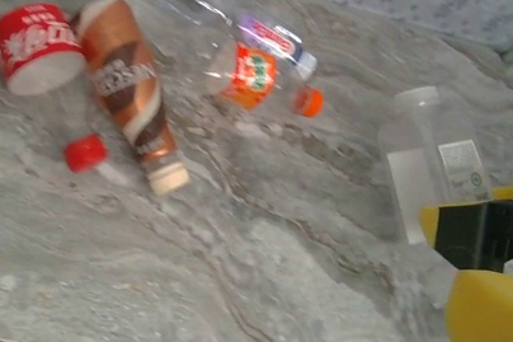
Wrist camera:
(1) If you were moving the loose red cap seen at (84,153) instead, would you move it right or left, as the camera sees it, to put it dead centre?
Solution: Right
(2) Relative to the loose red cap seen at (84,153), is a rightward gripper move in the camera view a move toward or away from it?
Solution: Away from
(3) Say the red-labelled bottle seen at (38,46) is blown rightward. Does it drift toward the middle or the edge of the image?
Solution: The middle
